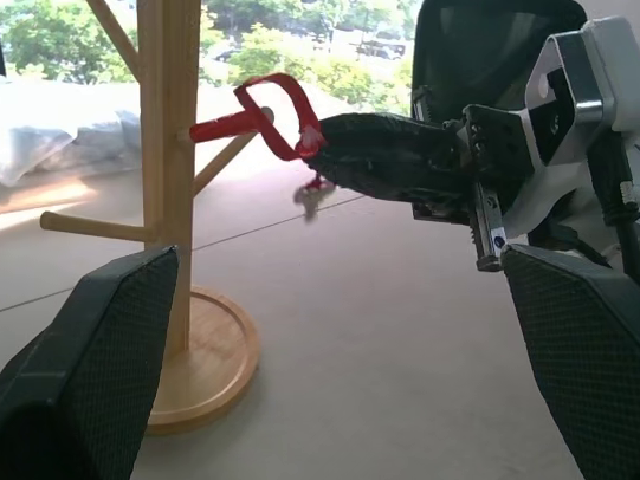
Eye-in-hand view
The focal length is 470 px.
> Estimate, in the real 3D scene, the distance from the keychain near (x=289, y=89) to the spot at (x=366, y=400).
0.213 meters
> What depth does the camera see the spot at (x=564, y=174) at?
0.217 meters
> Where along the depth axis is the keychain near (x=289, y=89), counting from the camera?
0.204 meters
> Which object lies further away from the lens, the spot at (x=395, y=427) or the spot at (x=563, y=415)?
The spot at (x=395, y=427)
> closer one? the spot at (x=351, y=284) / the spot at (x=366, y=400)
The spot at (x=366, y=400)
